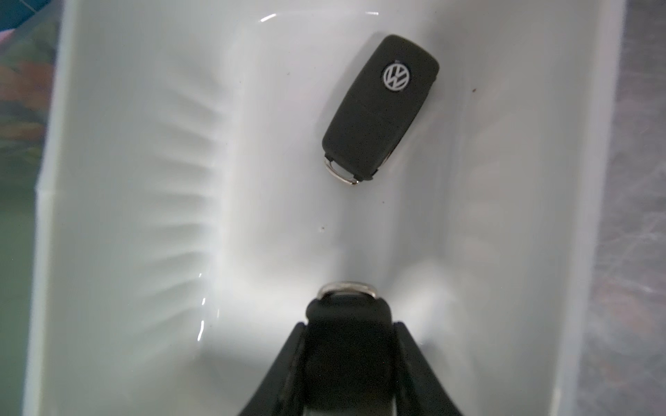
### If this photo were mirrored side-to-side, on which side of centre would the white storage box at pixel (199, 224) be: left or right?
right

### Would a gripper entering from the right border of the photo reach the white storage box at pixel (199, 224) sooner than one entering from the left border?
no

